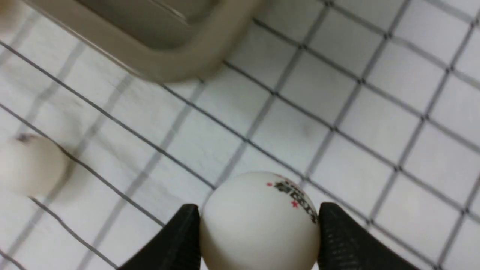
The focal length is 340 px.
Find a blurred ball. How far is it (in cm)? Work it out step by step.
Pixel: (30, 165)
Opposite edges: (35, 135), (35, 197)
Span in pixels = 197 - 135 = 62 px
Real span ≈ 4.4 cm
Distance = focal length · real span / span in pixels = 340 · 4.4 / 62 = 24.1 cm
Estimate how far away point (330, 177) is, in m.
0.247
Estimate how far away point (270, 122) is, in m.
0.256
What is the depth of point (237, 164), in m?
0.251
